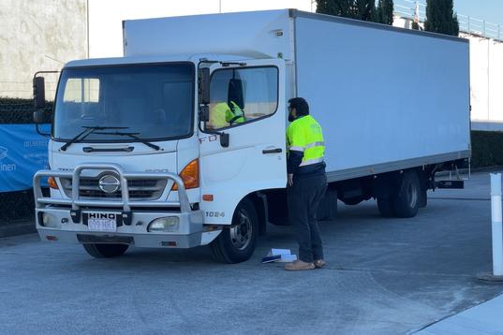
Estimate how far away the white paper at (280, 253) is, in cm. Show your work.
Edge pixels: (269, 252), (291, 253)
Physical size ≈ 28.9 cm
Size in pixels = sqrt((291 - 269)^2 + (253 - 252)^2) = 22 px
Focal length ≈ 850 px
Depth = focal length * physical size / size in pixels = 850 * 28.9 / 22 = 1116.6 cm
